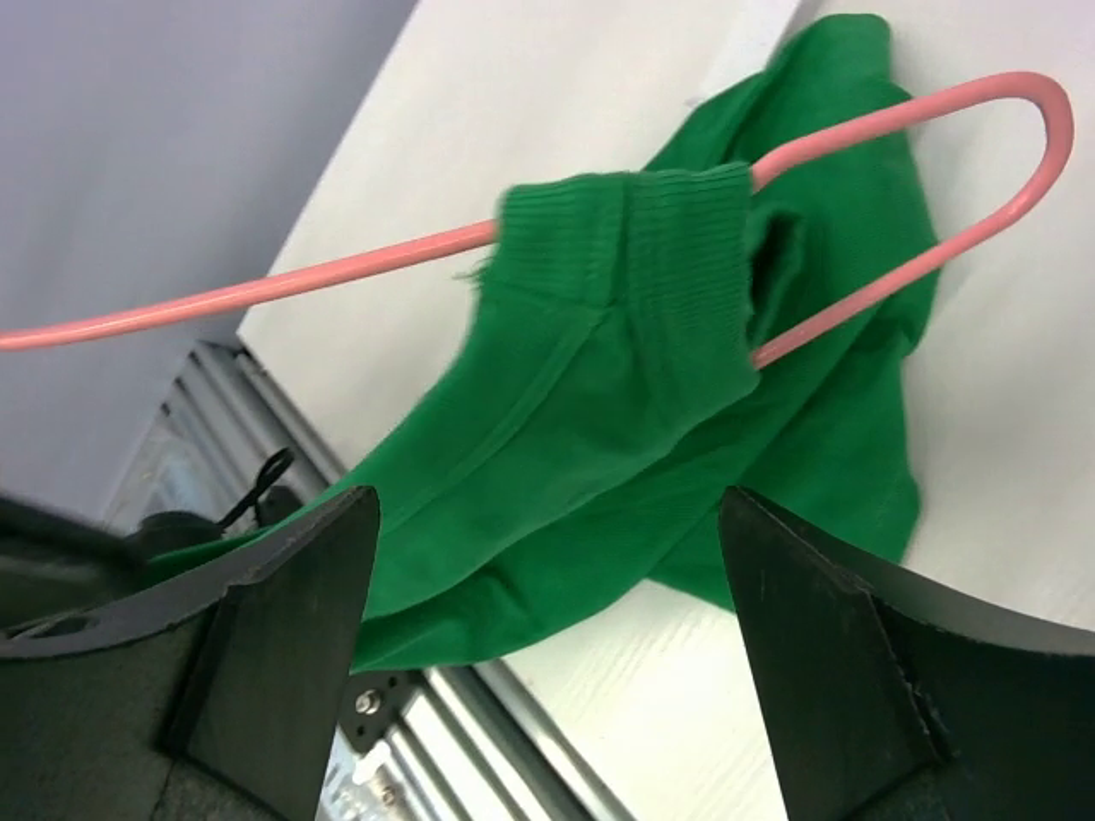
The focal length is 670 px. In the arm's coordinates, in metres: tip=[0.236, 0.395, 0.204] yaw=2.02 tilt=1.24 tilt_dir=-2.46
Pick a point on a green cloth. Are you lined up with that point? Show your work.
Green cloth: at (560, 471)
Where the gripper would land, going straight down: (785, 563)
Error right in the picture ≈ -0.008 m
Error up in the picture ≈ 0.012 m
Picture right, in the arm's axes = (cos(yaw), sin(yaw)) = (cos(2.02), sin(2.02)) = (-0.434, 0.901)
Picture up, in the arm's axes = (-sin(yaw), cos(yaw)) = (-0.901, -0.434)
Move = error right × picture right + error up × picture up = -0.008 × (-0.434, 0.901) + 0.012 × (-0.901, -0.434) = (-0.007, -0.012) m
New position = tip + move = (0.236, 0.395) + (-0.007, -0.012) = (0.229, 0.383) m
Distance to move = √((-0.007)² + (-0.012)²) = 0.014 m
Lined up (within 0.02 m)? 0.014 < 0.02, so yes
